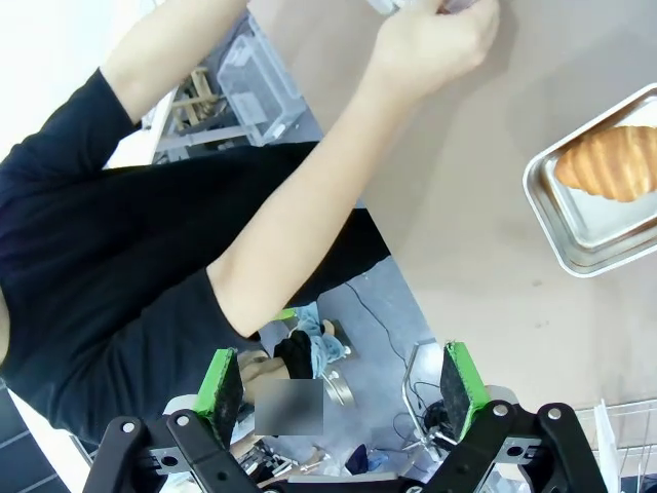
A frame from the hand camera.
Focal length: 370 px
**quick q: the open steel airtight container at [592, 227] farther from cam than the surface at [331, 310]? (yes/no)**
no

**quick q: the surface at [556, 286] farther from cam than the surface at [228, 135]? (yes/no)**
no

**quick q: the surface at [323, 316] farther from cam than the surface at [489, 256]? (yes/no)**
yes

**What is the depth value of the surface at [310, 172]? Write numbers in words.**
thirty-one centimetres

**What's the z-distance of the surface at [639, 333] from the camera? Write numbers in words.**
thirty-one centimetres

**What's the 3D distance the open steel airtight container at [592, 227] to the surface at [556, 286]? Write numbers in words.**
eight centimetres

**Give the 3D distance separating the surface at [310, 172] and the surface at [331, 310]. Write numbers in words.**
one hundred eighty-eight centimetres

**Now find how far the surface at [323, 316] is from the surface at [489, 256]. Write numbers in words.**
one hundred eighty-five centimetres

